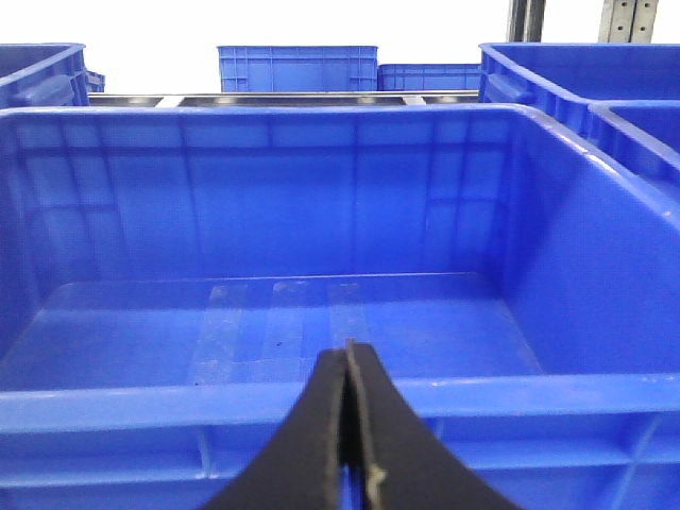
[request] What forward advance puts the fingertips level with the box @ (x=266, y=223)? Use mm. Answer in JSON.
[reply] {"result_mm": 307}
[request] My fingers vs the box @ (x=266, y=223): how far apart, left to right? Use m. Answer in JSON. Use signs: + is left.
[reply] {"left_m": 0.060}
